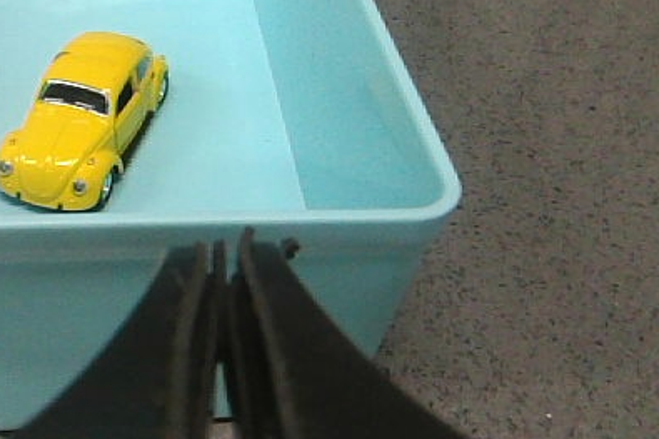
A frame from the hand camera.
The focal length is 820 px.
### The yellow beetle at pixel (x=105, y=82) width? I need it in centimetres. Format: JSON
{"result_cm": 4.3}

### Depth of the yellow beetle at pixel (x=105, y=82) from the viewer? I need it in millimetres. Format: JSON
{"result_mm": 336}

